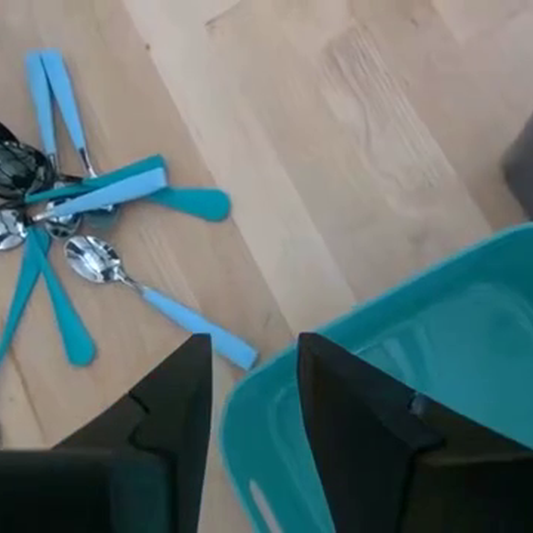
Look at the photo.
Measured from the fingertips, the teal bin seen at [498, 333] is 241 millimeters away.
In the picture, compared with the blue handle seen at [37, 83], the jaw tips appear lower.
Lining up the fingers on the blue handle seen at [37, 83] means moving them 144 millimeters left and 61 millimeters up.
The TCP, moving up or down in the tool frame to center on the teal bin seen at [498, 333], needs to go 80 millimeters down.
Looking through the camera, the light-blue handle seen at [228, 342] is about 316 millimeters away.
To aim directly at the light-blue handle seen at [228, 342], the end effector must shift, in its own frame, down.
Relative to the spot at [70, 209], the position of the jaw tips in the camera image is lower.
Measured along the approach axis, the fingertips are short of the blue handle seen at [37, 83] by 308 millimeters.
